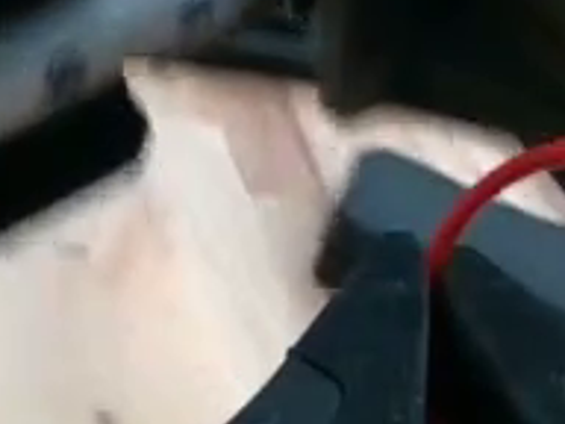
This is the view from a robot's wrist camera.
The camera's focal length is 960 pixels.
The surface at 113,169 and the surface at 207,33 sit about twenty-eight millimetres from each other.
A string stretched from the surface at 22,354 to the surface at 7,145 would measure two hundred forty-one millimetres.
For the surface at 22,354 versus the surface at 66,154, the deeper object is the surface at 22,354.
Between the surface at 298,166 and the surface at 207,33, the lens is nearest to the surface at 207,33.
